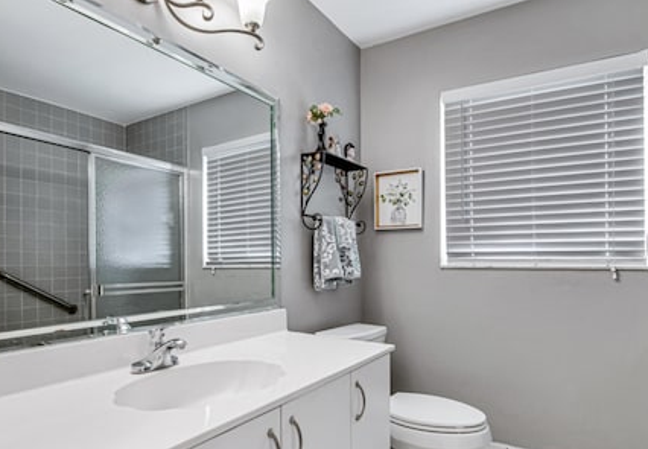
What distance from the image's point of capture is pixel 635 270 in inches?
71.5

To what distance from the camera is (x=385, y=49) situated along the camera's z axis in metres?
2.54

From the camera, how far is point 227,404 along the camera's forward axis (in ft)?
3.00

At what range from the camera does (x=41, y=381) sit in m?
0.99

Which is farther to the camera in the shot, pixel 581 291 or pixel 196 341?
pixel 581 291

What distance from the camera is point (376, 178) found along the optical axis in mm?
2473

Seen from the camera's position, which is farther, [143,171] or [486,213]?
[486,213]

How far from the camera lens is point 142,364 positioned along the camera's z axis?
3.76 ft

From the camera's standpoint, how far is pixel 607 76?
1961 millimetres

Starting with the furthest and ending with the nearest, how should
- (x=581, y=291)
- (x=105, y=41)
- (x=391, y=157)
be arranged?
(x=391, y=157) → (x=581, y=291) → (x=105, y=41)

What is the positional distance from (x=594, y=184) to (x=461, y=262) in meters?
0.68

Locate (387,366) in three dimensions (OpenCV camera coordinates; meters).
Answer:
(0.22, 0.50, 1.46)

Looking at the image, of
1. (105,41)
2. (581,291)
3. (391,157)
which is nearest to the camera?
(105,41)

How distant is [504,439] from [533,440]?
0.13 m

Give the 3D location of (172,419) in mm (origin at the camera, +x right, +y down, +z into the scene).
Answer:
(-300, 388, 809)

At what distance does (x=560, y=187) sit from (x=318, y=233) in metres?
1.15

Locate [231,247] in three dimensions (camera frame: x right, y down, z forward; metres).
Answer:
(-0.36, 0.10, 1.65)

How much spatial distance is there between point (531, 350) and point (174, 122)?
184cm

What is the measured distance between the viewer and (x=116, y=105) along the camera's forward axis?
129 cm

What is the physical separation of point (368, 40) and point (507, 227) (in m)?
1.31

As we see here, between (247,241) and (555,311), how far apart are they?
1451mm

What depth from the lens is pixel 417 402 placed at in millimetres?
1847

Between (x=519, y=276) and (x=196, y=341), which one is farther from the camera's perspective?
(x=519, y=276)
